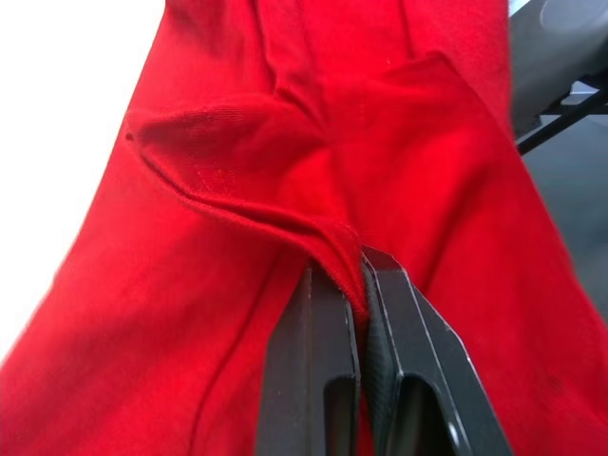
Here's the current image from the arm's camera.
The depth of point [169, 70] is 132 mm.
The distance from point [316, 130] to point [169, 70] is 62 mm.
In camera coordinates, point [206, 288] has a depth of 100 mm.
Of point [344, 44] and point [331, 177], the one with the larger depth is point [344, 44].
From the viewpoint of this photo, point [316, 130] is 111 mm away.
Seen from the camera, point [113, 224] lies at a depth of 115 mm.
